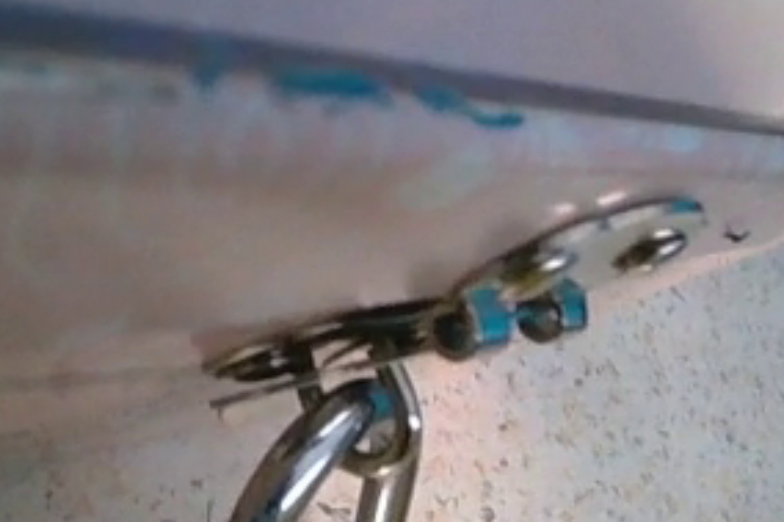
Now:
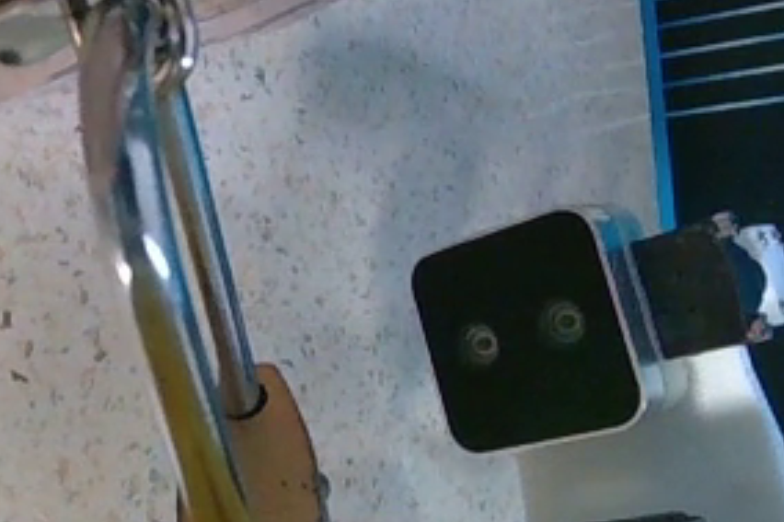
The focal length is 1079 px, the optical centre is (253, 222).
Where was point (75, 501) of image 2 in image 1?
out of view
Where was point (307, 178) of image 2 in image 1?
[739, 370]
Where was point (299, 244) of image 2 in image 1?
[756, 437]
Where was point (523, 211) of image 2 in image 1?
out of view
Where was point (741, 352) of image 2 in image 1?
out of view
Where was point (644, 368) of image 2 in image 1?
out of view
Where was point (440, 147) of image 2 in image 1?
out of view
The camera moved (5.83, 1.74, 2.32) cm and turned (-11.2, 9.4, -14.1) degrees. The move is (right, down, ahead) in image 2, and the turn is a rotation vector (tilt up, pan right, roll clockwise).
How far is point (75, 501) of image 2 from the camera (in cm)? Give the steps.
Match in image 1: out of view, so can't triangulate
Depth by eye ~ 19.3 cm
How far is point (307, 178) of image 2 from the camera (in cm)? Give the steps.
Match in image 1: (739, 370)
Lens distortion: small
Without the rotation = (739, 370) rotated by (11.2, -9.4, 14.1) degrees = (513, 243)
Disparity in x = 513 - 307 = 206 px
Pixels from centre = 513 - 253 = 260 px
Depth = (focal length * move right - pixels from centre * move ahead) / disparity = (1079 * 5.83 - 260 * 2.32) / 206 = (6290.57 - 603.2) / 206 = 5687.37 / 206 = 27.6 cm
